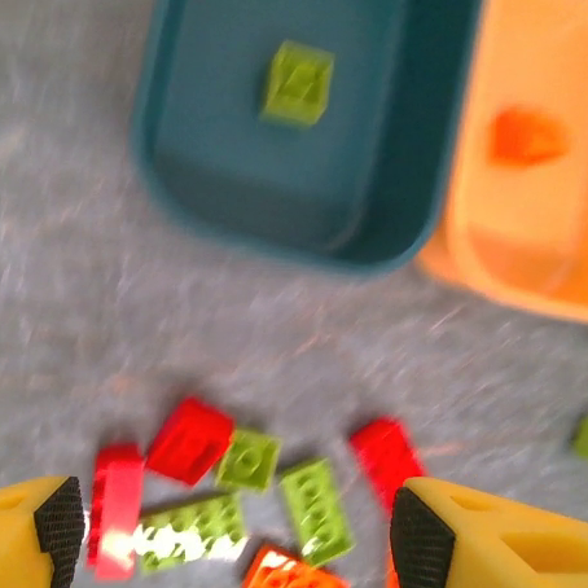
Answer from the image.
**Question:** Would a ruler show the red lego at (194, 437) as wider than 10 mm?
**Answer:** Yes

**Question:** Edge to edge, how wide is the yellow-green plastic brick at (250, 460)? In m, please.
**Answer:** 0.030 m

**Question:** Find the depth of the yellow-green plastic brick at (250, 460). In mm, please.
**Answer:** 298 mm

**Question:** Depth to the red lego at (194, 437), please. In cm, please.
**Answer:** 28.0 cm

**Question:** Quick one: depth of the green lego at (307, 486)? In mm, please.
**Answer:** 318 mm

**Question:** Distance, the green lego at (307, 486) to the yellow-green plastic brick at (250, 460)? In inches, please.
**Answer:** 1.9 in

